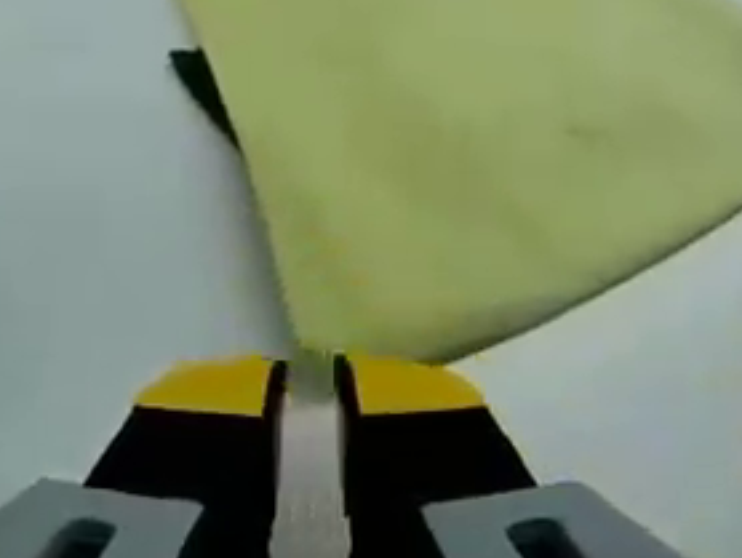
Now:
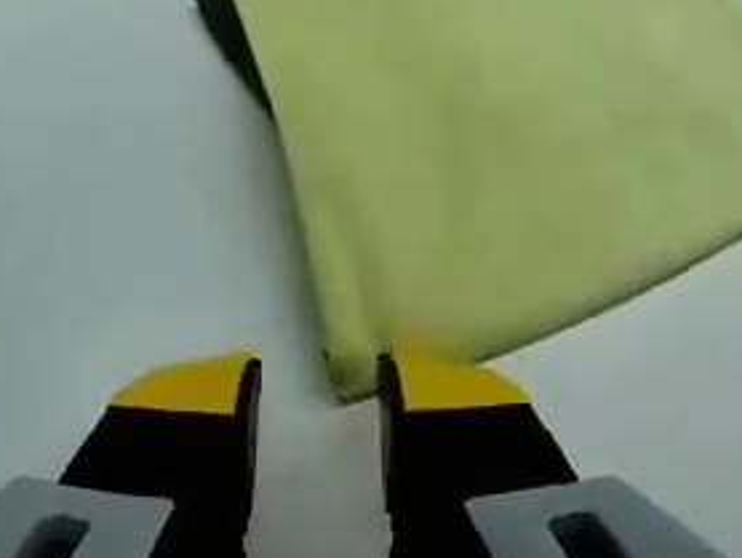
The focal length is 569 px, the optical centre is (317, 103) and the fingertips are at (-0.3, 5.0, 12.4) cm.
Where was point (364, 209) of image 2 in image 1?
[329, 234]
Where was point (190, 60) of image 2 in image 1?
[167, 112]
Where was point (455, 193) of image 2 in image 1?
[416, 212]
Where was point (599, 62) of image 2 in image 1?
[560, 77]
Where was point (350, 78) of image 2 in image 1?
[314, 118]
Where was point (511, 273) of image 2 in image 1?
[481, 276]
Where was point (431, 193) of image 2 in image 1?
[392, 214]
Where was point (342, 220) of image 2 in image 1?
[312, 244]
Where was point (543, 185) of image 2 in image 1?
[507, 195]
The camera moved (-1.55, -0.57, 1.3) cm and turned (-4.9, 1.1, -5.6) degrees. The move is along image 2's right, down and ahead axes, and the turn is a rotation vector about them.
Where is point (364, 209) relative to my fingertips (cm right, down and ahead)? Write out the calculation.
Same point in image 1: (329, 234)
Lens distortion: small
Without the rotation = (329, 234) rotated by (4.9, -1.1, 5.6) degrees = (308, 184)
Parallax in x = 308 − 364 = -56 px
Pixels from centre = 308 − 317 = -9 px
Depth = (focal length × move right − pixels from centre × move ahead) ÷ parallax = (569 × (-1.55) − (-9) × 1.3) ÷ (-56) = (-881.95 − (-11.7)) ÷ (-56) = -870.25 ÷ (-56) = 15.5 cm
Right of the camera = (x − centre x) × depth ÷ focal length = (364 − 317) × 15.5 ÷ 569 = 1.3 cm
Down from the camera = (y − centre y) × depth ÷ focal length = (209 − 103) × 15.5 ÷ 569 = 2.9 cm
From the fingertips = (right, down, depth) − fingertips = (1.3, 2.9, 15.5) − (-0.3, 5.0, 12.4) = (1.6, -2.1, 3.1) cm
Between the fingers? no
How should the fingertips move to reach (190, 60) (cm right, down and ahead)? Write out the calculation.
Same point in image 1: (167, 112)
Lens distortion: small
Without the rotation = (167, 112) rotated by (4.9, -1.1, 5.6) degrees = (157, 48)
Parallax in x = 157 − 190 = -33 px
Pixels from centre = 157 − 317 = -160 px
Depth = (focal length × move right − pixels from centre × move ahead) ÷ parallax = (569 × (-1.55) − (-160) × 1.3) ÷ (-33) = (-881.95 − (-208)) ÷ (-33) = -673.95 ÷ (-33) = 20.4 cm
Right of the camera = (x − centre x) × depth ÷ focal length = (190 − 317) × 20.4 ÷ 569 = -4.6 cm
Down from the camera = (y − centre y) × depth ÷ focal length = (60 − 103) × 20.4 ÷ 569 = -1.5 cm
From the fingertips = (right, down, depth) − fingertips = (-4.6, -1.5, 20.4) − (-0.3, 5.0, 12.4) = (-4.3, -6.5, 8.0) cm
Between the fingers? no
